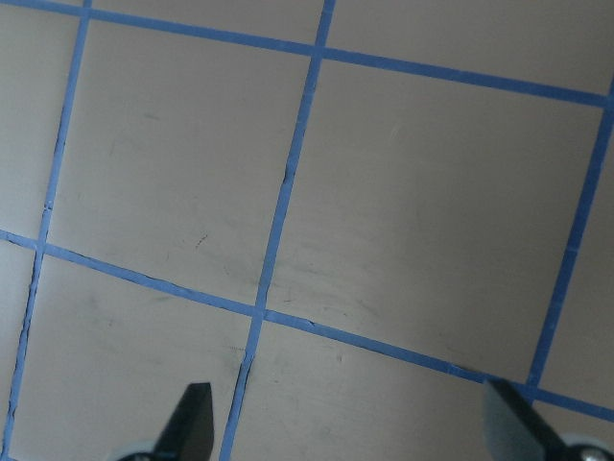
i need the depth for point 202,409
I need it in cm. 13 centimetres
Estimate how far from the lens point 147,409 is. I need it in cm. 44 centimetres
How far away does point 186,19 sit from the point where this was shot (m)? 0.41 metres
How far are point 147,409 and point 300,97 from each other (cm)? 33 centimetres
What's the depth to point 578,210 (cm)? 35 centimetres
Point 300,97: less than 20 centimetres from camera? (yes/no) no
